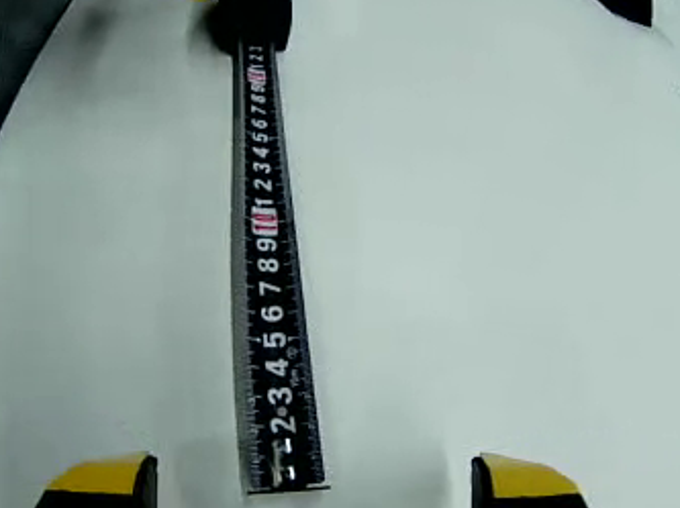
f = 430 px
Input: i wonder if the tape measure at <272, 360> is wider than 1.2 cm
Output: Yep
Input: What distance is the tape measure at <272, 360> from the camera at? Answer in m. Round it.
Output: 0.14
